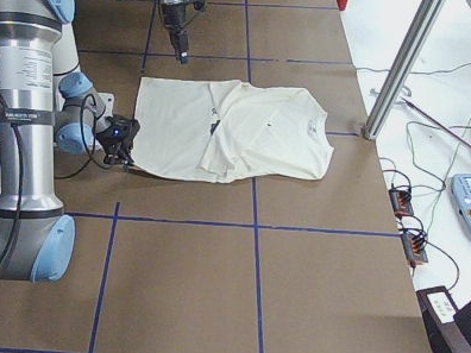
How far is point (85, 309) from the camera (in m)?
1.086
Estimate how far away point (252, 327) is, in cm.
106.0
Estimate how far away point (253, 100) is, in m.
1.542
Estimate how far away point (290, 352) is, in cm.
102.6
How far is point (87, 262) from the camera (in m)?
1.165
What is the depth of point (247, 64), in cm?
168.2
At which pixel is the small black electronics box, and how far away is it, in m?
(400, 199), 1.377 m
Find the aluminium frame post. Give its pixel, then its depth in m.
(410, 52), 1.172 m
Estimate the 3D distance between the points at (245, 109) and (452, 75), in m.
0.978
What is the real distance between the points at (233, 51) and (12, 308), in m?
1.264
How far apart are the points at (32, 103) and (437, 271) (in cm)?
118.4
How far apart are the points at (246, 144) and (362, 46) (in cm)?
94.8
